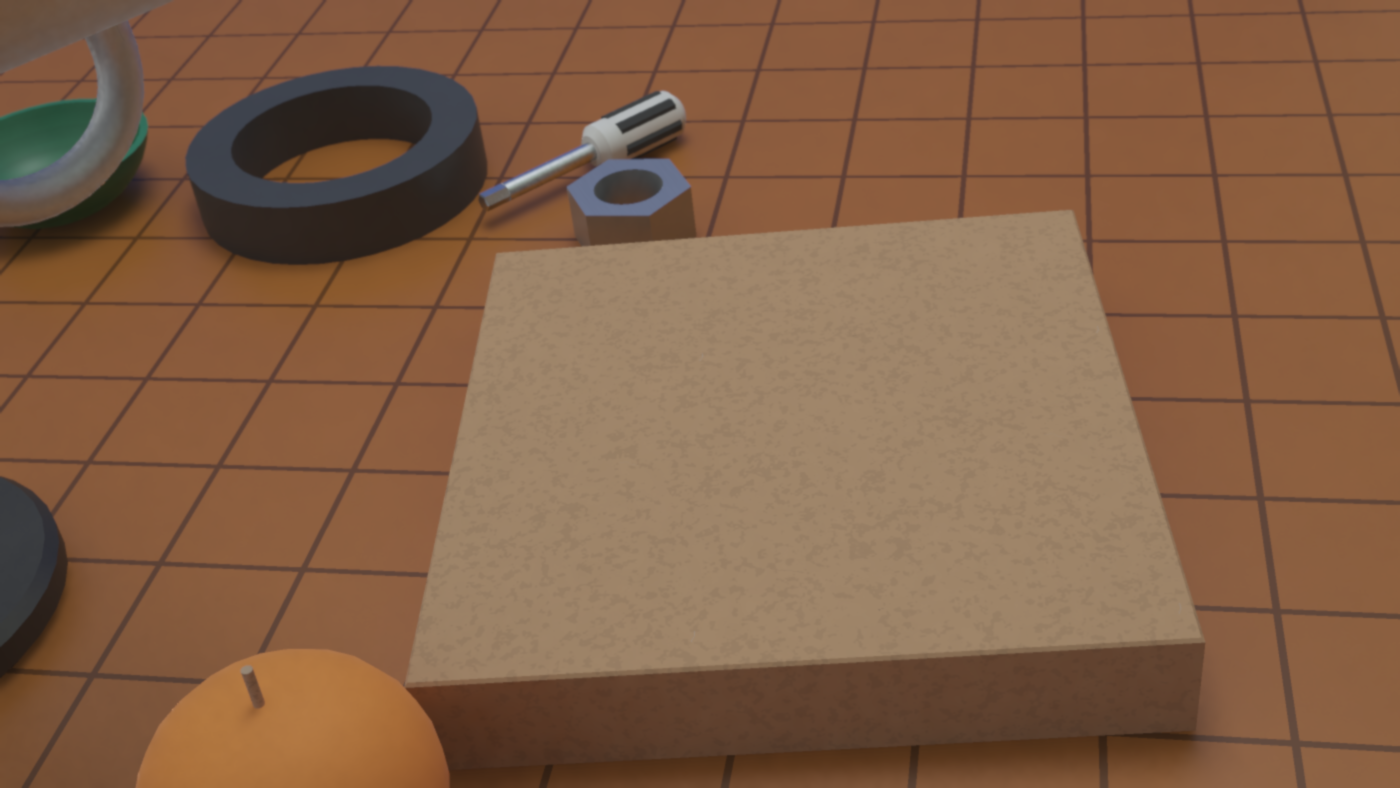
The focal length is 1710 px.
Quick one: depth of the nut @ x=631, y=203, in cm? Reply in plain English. Looking through the camera, the nut @ x=631, y=203 is about 61.2 centimetres away.
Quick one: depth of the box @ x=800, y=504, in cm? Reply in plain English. Looking through the camera, the box @ x=800, y=504 is about 43.4 centimetres away.
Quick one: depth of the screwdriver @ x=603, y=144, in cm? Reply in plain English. Looking through the camera, the screwdriver @ x=603, y=144 is about 63.4 centimetres away.
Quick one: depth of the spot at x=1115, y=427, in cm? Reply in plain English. Looking through the camera, the spot at x=1115, y=427 is about 44.6 centimetres away.
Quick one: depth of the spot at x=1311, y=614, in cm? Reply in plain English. Looking through the camera, the spot at x=1311, y=614 is about 42.8 centimetres away.
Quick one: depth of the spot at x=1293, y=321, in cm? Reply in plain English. Looking through the camera, the spot at x=1293, y=321 is about 52.7 centimetres away.
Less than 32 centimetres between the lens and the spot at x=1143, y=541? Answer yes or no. No.
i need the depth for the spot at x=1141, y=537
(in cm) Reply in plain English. The spot at x=1141, y=537 is at a depth of 41.2 centimetres.
